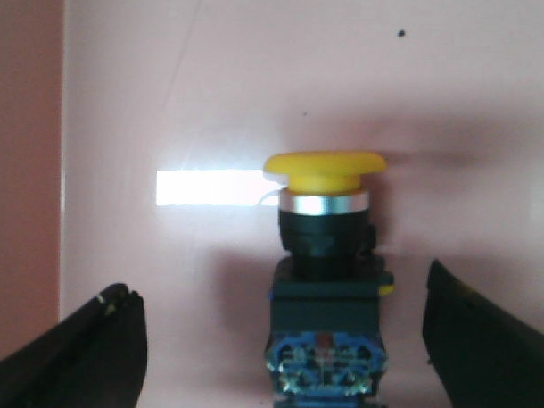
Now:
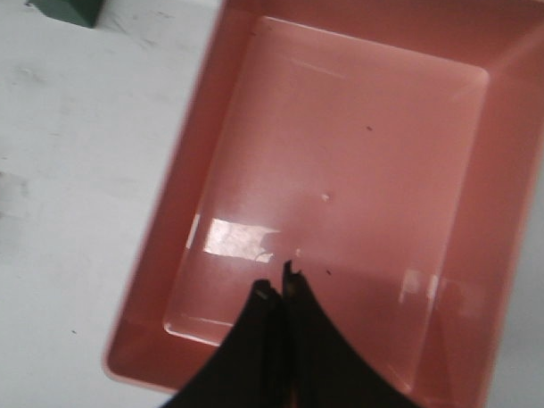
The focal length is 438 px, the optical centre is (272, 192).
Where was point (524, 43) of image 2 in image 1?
out of view
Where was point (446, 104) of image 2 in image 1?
out of view
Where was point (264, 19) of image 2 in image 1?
out of view
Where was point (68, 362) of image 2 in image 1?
out of view
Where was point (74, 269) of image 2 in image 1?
out of view
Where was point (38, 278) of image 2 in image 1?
out of view
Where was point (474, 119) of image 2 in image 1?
out of view
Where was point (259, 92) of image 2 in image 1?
[122, 17]
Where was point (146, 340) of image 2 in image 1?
out of view
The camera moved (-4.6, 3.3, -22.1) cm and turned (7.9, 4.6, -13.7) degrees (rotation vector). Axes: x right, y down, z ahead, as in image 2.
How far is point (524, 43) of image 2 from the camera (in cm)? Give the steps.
Same point in image 1: out of view, so can't triangulate
Estimated depth ≈ 33.5 cm
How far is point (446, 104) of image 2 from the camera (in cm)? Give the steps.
Same point in image 1: out of view, so can't triangulate
Estimated depth ≈ 39.6 cm
